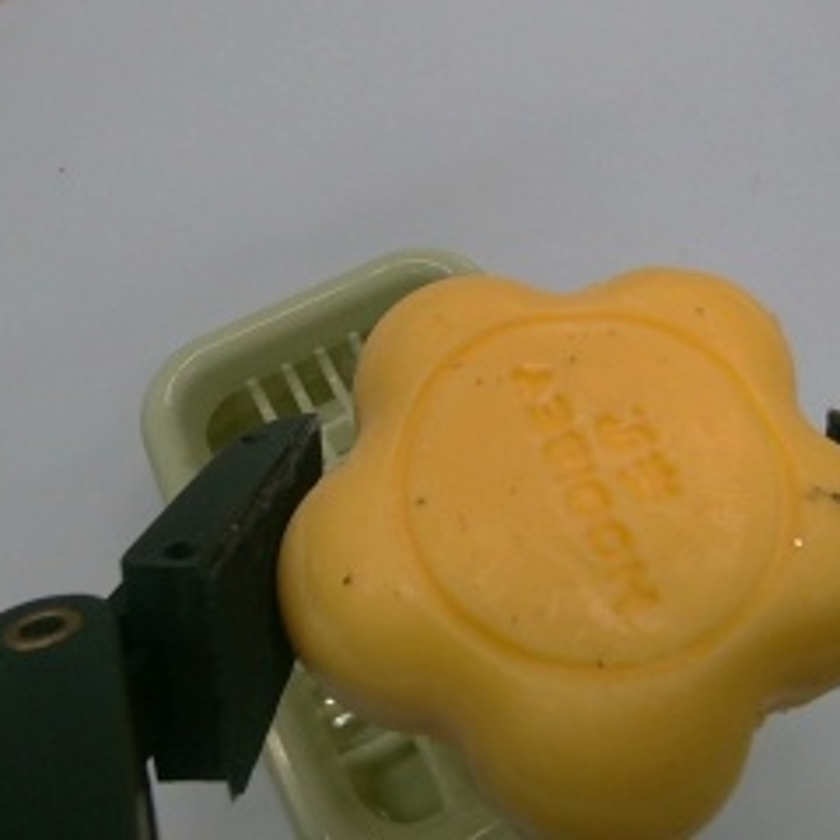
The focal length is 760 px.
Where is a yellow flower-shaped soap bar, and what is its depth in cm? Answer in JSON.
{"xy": [596, 561], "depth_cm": 6.5}
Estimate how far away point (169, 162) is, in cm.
23.5
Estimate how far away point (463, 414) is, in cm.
7.2
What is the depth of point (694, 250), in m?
0.218
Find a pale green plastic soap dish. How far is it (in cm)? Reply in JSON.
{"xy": [372, 782], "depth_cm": 14.3}
